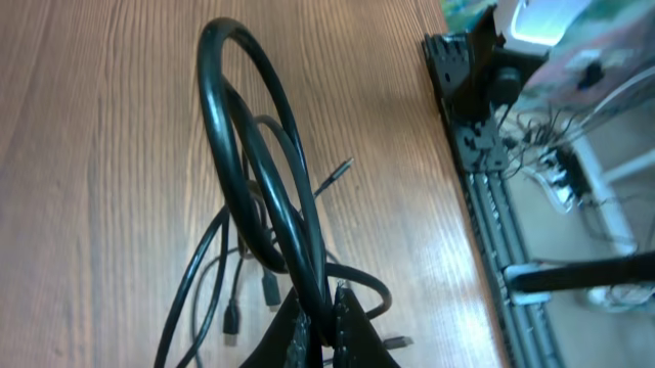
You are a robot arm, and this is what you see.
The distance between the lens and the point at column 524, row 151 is 1545 mm.
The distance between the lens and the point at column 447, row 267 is 421 mm.
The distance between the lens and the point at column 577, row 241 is 1431 mm.
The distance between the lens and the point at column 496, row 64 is 355 mm.
